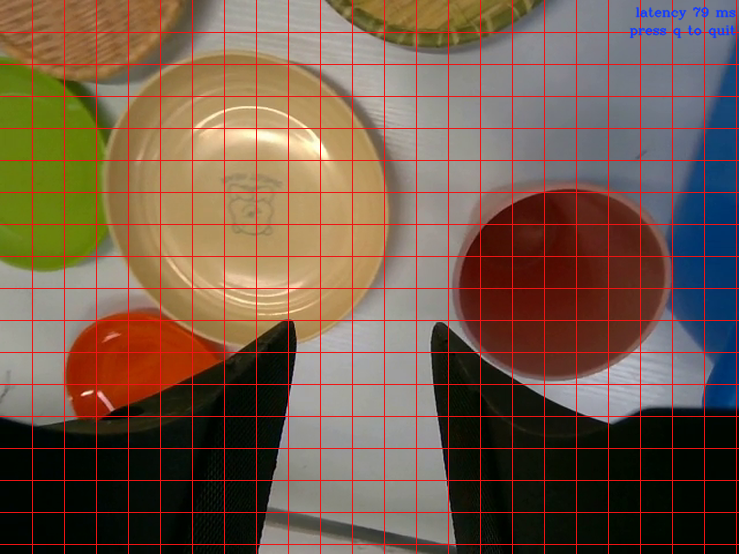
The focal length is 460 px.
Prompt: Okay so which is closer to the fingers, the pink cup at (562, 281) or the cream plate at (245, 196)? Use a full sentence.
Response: Between the pink cup at (562, 281) and the cream plate at (245, 196), my fingertips are closest to the pink cup.

